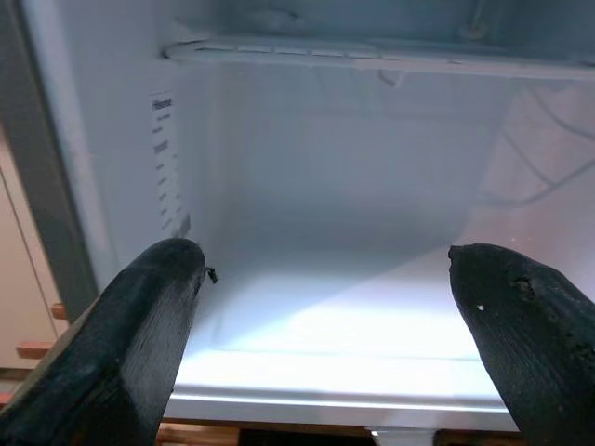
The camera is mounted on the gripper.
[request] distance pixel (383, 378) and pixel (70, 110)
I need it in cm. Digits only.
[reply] 23.9
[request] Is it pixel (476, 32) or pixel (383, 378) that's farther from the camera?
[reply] pixel (476, 32)
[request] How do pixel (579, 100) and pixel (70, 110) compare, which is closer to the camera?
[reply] pixel (70, 110)
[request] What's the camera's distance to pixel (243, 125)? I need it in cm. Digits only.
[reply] 35.9
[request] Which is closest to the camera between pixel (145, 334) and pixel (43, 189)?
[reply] pixel (145, 334)
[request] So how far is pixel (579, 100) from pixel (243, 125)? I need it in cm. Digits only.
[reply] 28.3
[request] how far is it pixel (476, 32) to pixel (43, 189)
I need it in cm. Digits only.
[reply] 46.5
